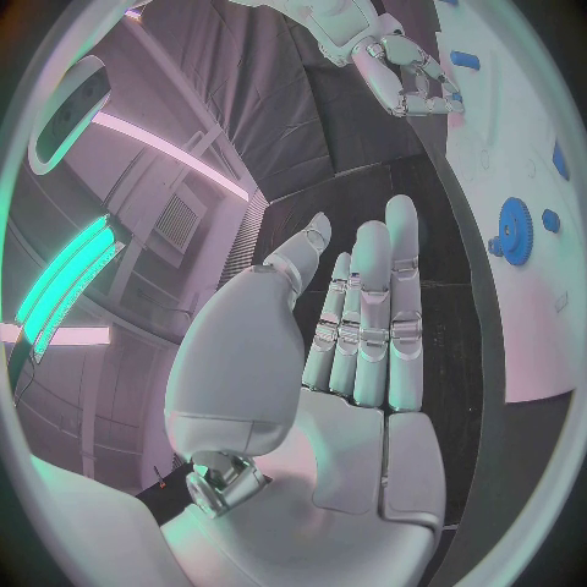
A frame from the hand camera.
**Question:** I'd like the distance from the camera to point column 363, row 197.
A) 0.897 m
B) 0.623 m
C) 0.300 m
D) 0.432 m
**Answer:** A

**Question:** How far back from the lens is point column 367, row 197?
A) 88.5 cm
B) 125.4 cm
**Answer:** A

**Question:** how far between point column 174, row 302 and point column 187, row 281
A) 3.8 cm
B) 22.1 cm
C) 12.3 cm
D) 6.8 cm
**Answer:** B

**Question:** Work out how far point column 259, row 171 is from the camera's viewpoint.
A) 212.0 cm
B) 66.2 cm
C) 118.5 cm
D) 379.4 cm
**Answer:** C

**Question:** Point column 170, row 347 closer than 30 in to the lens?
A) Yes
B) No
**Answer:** B

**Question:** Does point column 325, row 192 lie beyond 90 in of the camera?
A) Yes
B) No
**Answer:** B

